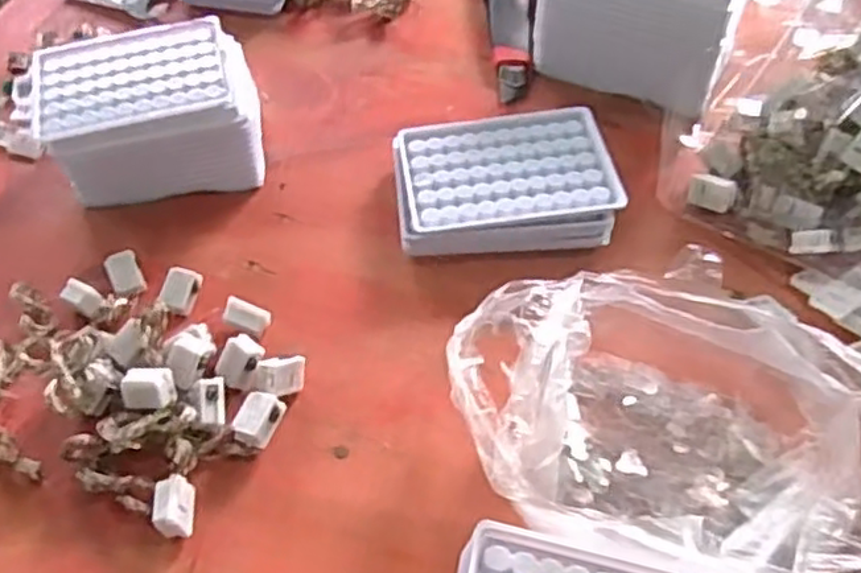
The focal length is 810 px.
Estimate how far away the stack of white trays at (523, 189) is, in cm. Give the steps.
Edges: (396, 199), (621, 179)
Actual size ~ 14.9 cm
Size in pixels = sqrt((621 - 396)**2 + (199 - 179)**2) = 226 px
Depth = focal length * actual size / size in pixels = 810 * 14.9 / 226 = 53.4 cm
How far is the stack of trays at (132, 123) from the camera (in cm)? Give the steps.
Edges: (31, 130), (261, 102)
Actual size ~ 16.1 cm
Size in pixels = sqrt((261 - 31)**2 + (130 - 102)**2) = 232 px
Depth = focal length * actual size / size in pixels = 810 * 16.1 / 232 = 56.2 cm
